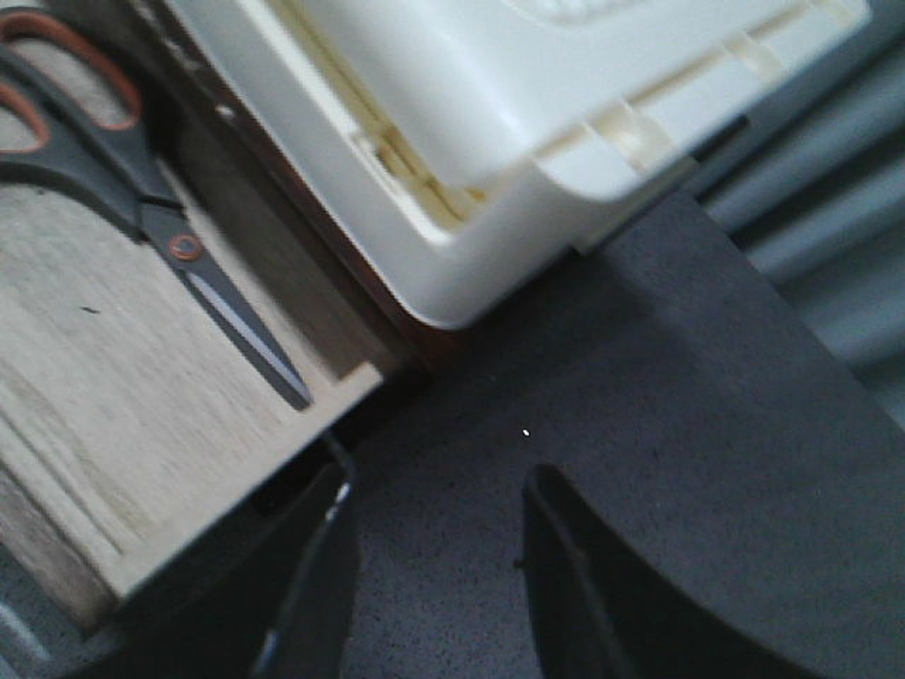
> How far is the scissors @ (95, 161) laterally from where the fingertips are?
Left 5.2 inches
> Per the end effector's camera, does it need to go up or down to point at the scissors @ (95, 161)?
Up
